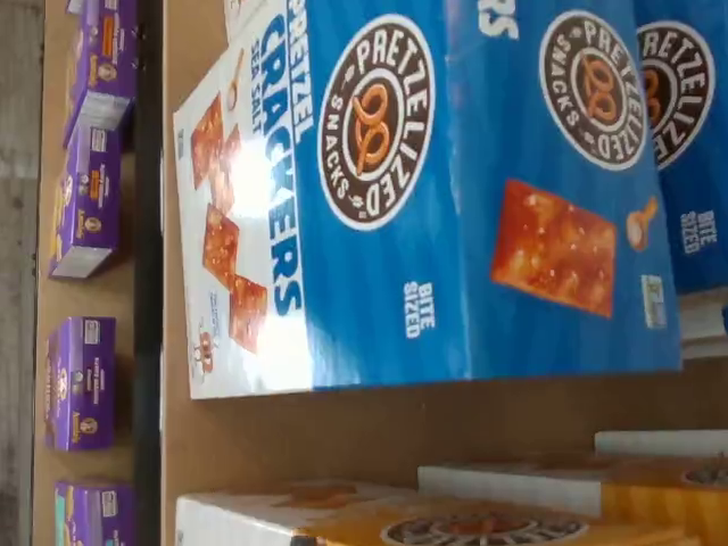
Compare the depth of the spot at pixel (208, 32) and the spot at pixel (72, 201). Which is farther?
Answer:
spot at pixel (72, 201)
Compare the depth of the spot at pixel (174, 314) and the spot at pixel (34, 251). Which is farther?
Answer:
spot at pixel (34, 251)
Depth estimate for the spot at pixel (155, 93), please. Report lengths in inches.
Answer:
14.4
camera to the spot at pixel (155, 271) distance pls
Report lengths in inches.
Answer:
14.0
How far is the spot at pixel (155, 271) located from the spot at pixel (208, 32), in inches?
Answer:
5.1
Tell me how far into the scene the spot at pixel (607, 462) sits, measured from the camera. Report lengths in inches.
Answer:
12.8
The spot at pixel (34, 251) to the spot at pixel (174, 314), how far, in inches?
Answer:
29.6
